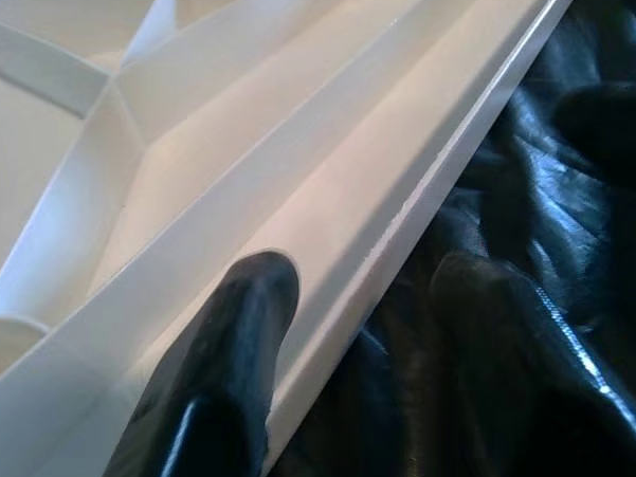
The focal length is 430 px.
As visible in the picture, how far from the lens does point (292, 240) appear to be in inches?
5.24

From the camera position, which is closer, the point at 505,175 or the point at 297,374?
the point at 297,374

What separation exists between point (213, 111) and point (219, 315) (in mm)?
127

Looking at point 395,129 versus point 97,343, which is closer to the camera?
point 97,343

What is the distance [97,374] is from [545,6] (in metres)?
0.217

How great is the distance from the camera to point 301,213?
0.140m

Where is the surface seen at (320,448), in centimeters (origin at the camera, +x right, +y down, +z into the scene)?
(0.1, 5.2, 10.6)

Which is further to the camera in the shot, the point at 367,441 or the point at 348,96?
the point at 348,96

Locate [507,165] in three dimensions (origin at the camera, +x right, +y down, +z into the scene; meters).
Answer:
(0.072, -0.028, 0.163)

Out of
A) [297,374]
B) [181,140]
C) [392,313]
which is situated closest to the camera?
[297,374]

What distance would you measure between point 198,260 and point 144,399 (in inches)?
2.56

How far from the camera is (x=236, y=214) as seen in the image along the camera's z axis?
0.452 feet

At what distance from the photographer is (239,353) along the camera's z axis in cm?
6.4

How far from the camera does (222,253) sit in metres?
0.131

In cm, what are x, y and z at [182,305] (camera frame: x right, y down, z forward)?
(-3.7, 1.8, 11.8)

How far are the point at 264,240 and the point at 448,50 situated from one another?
4.49 inches

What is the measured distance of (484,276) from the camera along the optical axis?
81 millimetres

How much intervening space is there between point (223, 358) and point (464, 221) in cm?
11.1

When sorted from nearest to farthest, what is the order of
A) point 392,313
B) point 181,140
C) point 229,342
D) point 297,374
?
1. point 229,342
2. point 297,374
3. point 392,313
4. point 181,140

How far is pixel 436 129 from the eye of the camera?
147 mm

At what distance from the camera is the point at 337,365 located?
0.115 m

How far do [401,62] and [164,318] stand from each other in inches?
5.25

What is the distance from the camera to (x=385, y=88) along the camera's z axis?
16.7 centimetres
